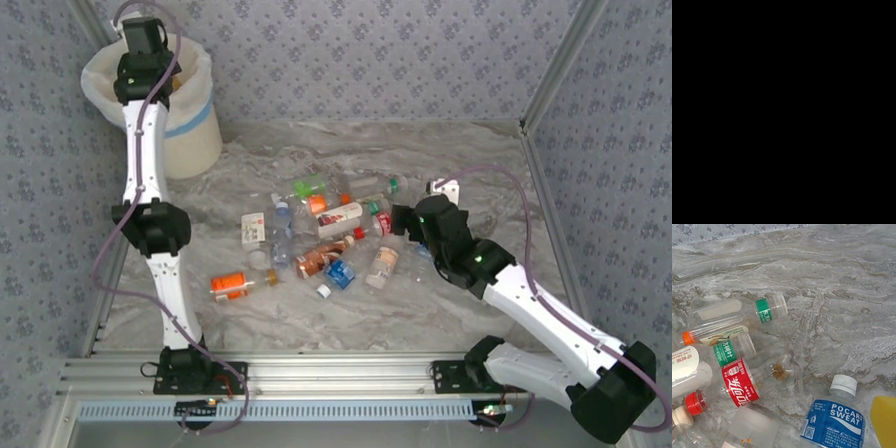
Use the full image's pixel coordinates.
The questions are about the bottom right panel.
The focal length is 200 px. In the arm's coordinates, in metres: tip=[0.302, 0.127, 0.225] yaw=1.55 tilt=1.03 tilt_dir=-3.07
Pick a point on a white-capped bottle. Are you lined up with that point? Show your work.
White-capped bottle: at (834, 425)
Spot straight below the gripper: (797, 443)
Gap right in the picture ≈ 0.045 m
Gap up in the picture ≈ 0.012 m
Picture right, in the arm's axes = (cos(yaw), sin(yaw)) = (cos(1.55), sin(1.55)) = (0.021, 1.000)
Picture up, in the arm's axes = (-sin(yaw), cos(yaw)) = (-1.000, 0.021)
Move = gap right * picture right + gap up * picture up = 0.045 * (0.021, 1.000) + 0.012 * (-1.000, 0.021) = (-0.011, 0.045) m
Goal = tip + move = (0.302, 0.127) + (-0.011, 0.045) = (0.291, 0.172) m
Length of the move = sqrt((-0.011)^2 + 0.045^2) = 0.046 m
Lined up (within 0.02 m)? 0.046 >= 0.02, so no
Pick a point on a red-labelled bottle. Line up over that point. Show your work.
Red-labelled bottle: at (740, 386)
Spot straight below the gripper: (797, 443)
Gap right in the picture ≈ -0.061 m
Gap up in the picture ≈ 0.062 m
Picture right, in the arm's axes = (cos(yaw), sin(yaw)) = (cos(1.55), sin(1.55)) = (0.021, 1.000)
Picture up, in the arm's axes = (-sin(yaw), cos(yaw)) = (-1.000, 0.021)
Move = gap right * picture right + gap up * picture up = -0.061 * (0.021, 1.000) + 0.062 * (-1.000, 0.021) = (-0.063, -0.060) m
Goal = tip + move = (0.302, 0.127) + (-0.063, -0.060) = (0.239, 0.067) m
Length of the move = sqrt((-0.063)^2 + (-0.060)^2) = 0.087 m
Already lined up (within 0.02 m)? 0.087 >= 0.02, so no
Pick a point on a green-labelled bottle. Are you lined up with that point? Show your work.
Green-labelled bottle: at (765, 309)
Spot straight below the gripper: (797, 443)
Gap right in the picture ≈ -0.031 m
Gap up in the picture ≈ 0.186 m
Picture right, in the arm's axes = (cos(yaw), sin(yaw)) = (cos(1.55), sin(1.55)) = (0.021, 1.000)
Picture up, in the arm's axes = (-sin(yaw), cos(yaw)) = (-1.000, 0.021)
Move = gap right * picture right + gap up * picture up = -0.031 * (0.021, 1.000) + 0.186 * (-1.000, 0.021) = (-0.187, -0.027) m
Goal = tip + move = (0.302, 0.127) + (-0.187, -0.027) = (0.115, 0.100) m
Length of the move = sqrt((-0.187)^2 + (-0.027)^2) = 0.189 m
Lined up (within 0.02 m)? 0.189 >= 0.02, so no
